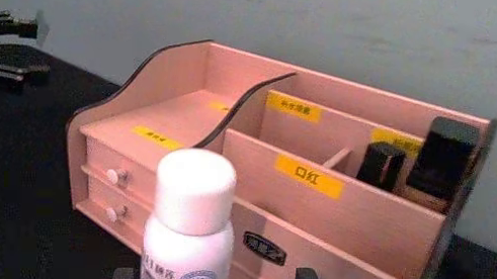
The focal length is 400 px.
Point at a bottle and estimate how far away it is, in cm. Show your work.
Pixel: (183, 257)
Opposite edges: (142, 259), (229, 266)
Apparent size = sqrt((229 - 142)**2 + (266 - 259)**2) = 87 px
Actual size ~ 4.1 cm
Distance from the camera = focal length * actual size / apparent size = 400 * 4.1 / 87 = 18.9 cm
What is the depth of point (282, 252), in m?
0.239
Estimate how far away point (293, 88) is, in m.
0.380
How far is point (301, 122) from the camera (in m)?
0.334
